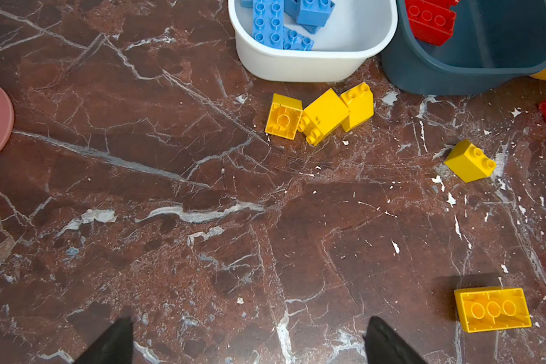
(1) Which way is the white tub seen at (356, 34), left or right of the gripper jaws?
Solution: right
(2) Exercise: find the lateral displacement from the fingertips to the yellow brick seen at (467, 160). Round it.
Solution: right by 0.23m
(3) Looking at the image, does the yellow square seen at (359, 100) sit to the right of the end effector? Reply YES or NO.
Solution: YES
(4) Suppose you drive the end effector forward by 0.3m. Would you still come up short of the yellow square seen at (359, 100)? Reply YES or NO.
Solution: NO
(5) Along the direction of approach, how far does the white tub seen at (356, 34) lie ahead of the tips? Round it.
Solution: 0.29m
